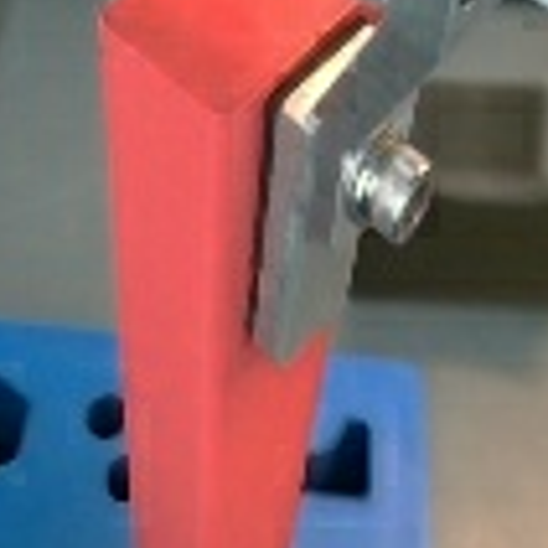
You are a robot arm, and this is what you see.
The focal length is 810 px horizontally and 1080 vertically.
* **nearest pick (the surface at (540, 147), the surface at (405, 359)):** The surface at (405, 359)
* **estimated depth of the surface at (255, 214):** 13.9 centimeters
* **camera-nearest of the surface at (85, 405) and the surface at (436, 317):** The surface at (85, 405)
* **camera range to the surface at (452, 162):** 50.4 centimeters
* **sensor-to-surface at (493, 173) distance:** 50.5 centimeters
